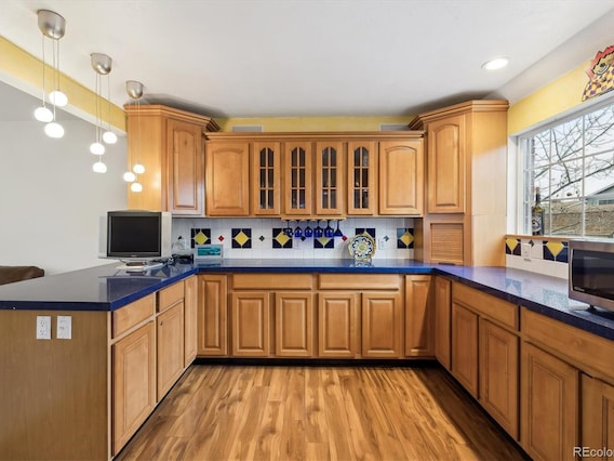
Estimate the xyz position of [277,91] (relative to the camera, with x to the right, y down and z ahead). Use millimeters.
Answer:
(-263, -1208, 2513)

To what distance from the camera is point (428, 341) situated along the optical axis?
2.61 m

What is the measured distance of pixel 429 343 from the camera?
2609mm

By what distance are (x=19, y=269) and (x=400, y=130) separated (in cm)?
424

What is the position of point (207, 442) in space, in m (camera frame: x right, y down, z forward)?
(-0.59, 1.24, 1.68)

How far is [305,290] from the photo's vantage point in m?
2.62

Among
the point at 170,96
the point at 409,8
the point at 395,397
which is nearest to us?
the point at 409,8

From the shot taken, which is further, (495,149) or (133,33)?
(495,149)

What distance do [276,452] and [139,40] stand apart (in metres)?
2.57

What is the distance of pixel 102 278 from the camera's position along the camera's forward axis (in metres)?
1.87

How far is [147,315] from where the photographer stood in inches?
68.9

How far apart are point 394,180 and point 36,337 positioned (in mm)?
2829

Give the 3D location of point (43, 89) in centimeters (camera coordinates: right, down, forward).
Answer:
(-183, -98, 195)

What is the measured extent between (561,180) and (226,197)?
2799 millimetres

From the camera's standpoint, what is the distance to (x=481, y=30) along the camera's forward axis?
1.78 m

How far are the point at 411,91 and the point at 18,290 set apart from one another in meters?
3.08

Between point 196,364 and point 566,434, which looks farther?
point 196,364

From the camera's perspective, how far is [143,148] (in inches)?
104

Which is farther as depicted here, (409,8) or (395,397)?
(395,397)

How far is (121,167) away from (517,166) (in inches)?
150

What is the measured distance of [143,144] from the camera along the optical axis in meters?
2.63

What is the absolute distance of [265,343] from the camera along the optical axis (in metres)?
2.61

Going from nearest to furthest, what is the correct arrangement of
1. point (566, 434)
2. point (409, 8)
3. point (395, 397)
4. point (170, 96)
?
point (566, 434) → point (409, 8) → point (395, 397) → point (170, 96)
